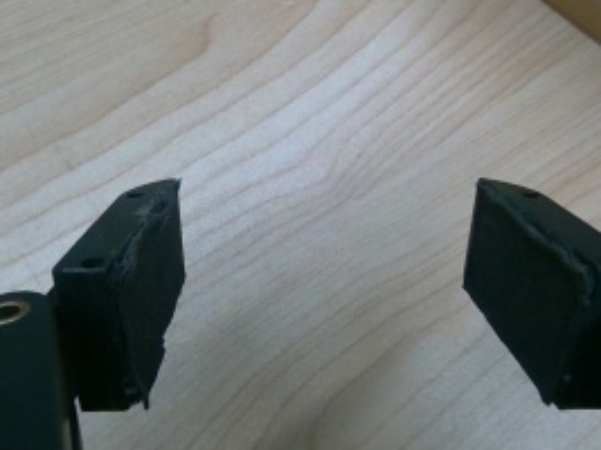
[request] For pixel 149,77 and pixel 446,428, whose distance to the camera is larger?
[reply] As for pixel 149,77 and pixel 446,428, the farther away is pixel 149,77.
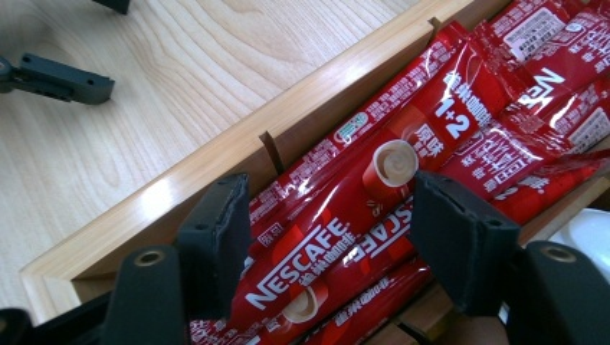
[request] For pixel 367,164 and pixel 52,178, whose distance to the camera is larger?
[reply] As for pixel 367,164 and pixel 52,178, the farther away is pixel 52,178.
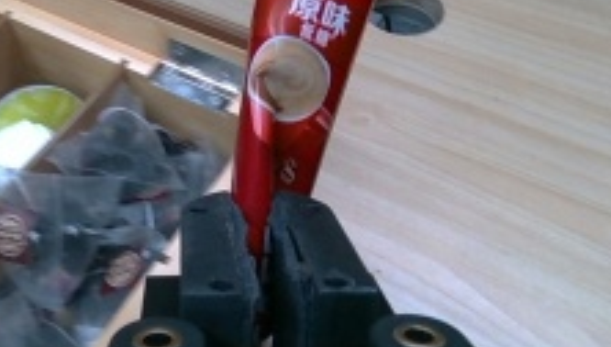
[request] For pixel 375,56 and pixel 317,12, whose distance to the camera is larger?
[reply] As for pixel 375,56 and pixel 317,12, the farther away is pixel 375,56.
